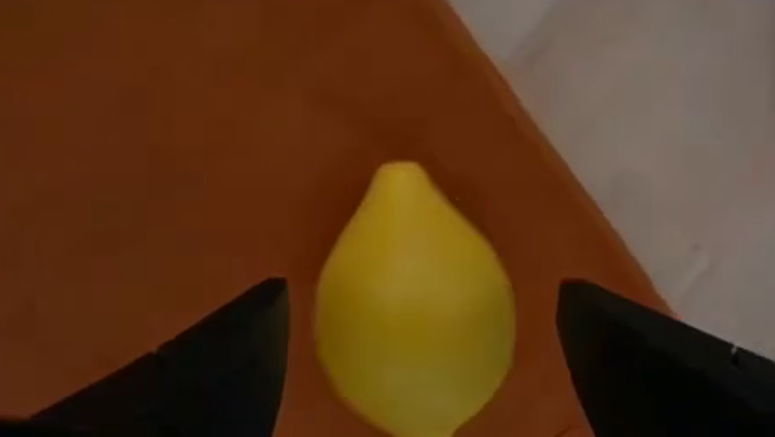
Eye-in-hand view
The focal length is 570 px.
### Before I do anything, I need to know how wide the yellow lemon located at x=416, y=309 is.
0.051 m or so.

